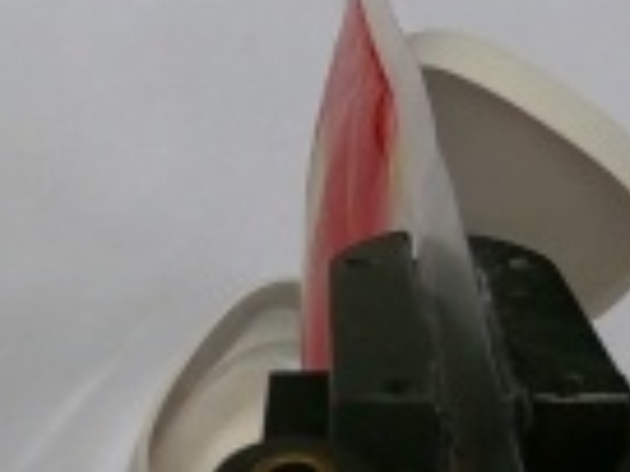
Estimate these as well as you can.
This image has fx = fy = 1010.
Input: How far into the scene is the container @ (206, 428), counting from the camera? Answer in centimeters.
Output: The container @ (206, 428) appears at a camera distance of 24.4 cm.
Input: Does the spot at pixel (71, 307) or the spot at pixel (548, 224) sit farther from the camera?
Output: Looking at the spot at pixel (71, 307) and the spot at pixel (548, 224), the one further back is the spot at pixel (71, 307).
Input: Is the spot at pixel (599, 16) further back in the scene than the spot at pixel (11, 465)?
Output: Yep
